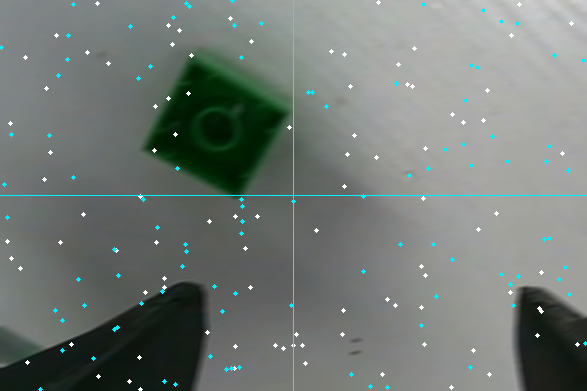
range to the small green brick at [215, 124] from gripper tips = 7.7cm.
